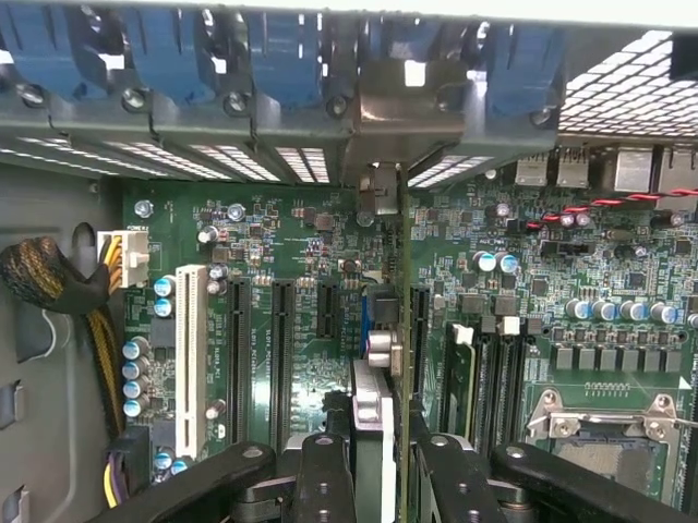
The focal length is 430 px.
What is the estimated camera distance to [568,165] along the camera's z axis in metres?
0.18

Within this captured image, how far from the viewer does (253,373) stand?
20.1 centimetres

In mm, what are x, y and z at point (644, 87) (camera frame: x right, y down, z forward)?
(76, -46, 109)

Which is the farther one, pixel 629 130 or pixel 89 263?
pixel 89 263

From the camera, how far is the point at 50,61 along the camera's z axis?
2.85 inches

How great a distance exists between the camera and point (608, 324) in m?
0.20

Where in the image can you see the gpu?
(376, 403)

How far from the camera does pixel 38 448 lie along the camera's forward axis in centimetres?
15.6

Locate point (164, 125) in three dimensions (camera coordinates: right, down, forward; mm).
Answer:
(-37, -29, 87)

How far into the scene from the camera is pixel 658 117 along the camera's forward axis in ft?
0.44

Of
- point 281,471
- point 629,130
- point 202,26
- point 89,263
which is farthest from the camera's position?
point 89,263

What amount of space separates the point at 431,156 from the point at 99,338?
15.9cm

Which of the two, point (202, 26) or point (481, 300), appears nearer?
point (202, 26)

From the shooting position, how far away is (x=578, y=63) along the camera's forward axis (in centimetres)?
9.2

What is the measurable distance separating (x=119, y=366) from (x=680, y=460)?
0.27 m

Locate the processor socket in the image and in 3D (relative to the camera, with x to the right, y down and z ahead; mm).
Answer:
(605, 436), at (125, 82, 206)

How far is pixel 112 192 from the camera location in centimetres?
19.6

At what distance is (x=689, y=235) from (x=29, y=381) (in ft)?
0.93

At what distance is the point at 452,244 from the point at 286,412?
111mm
